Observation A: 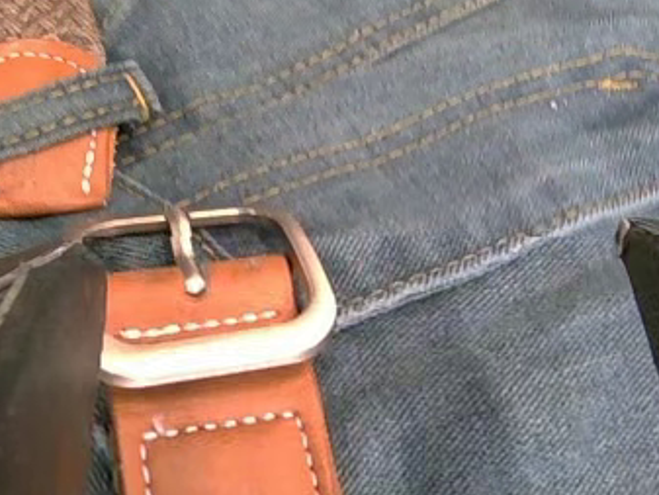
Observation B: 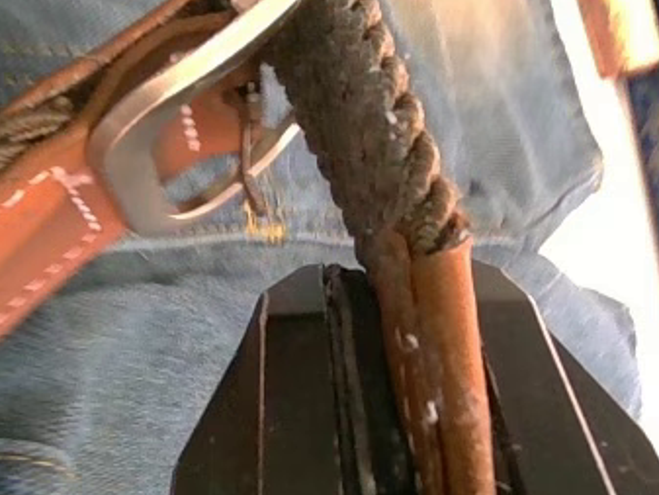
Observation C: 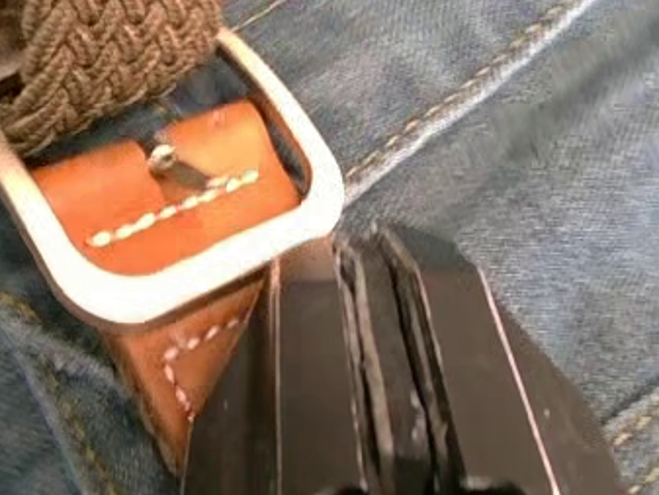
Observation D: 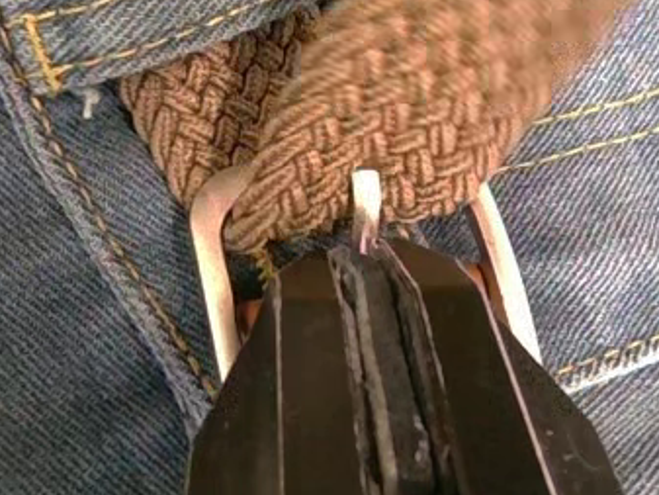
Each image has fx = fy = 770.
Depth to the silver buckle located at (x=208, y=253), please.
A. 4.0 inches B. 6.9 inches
A
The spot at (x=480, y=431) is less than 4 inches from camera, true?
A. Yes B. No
A
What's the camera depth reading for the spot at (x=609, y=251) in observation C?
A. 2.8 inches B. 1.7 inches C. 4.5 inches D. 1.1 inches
C
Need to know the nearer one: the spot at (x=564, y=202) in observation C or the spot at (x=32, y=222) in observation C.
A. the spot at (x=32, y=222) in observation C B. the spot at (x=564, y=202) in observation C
A
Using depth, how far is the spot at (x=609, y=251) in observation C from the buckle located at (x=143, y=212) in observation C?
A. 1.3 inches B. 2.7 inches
B
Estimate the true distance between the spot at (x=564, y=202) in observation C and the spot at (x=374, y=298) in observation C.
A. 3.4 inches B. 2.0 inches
B
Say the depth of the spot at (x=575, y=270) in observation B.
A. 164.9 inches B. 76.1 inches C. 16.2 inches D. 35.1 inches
C
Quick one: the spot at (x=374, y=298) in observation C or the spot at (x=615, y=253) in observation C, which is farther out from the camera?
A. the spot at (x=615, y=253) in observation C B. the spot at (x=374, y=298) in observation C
A
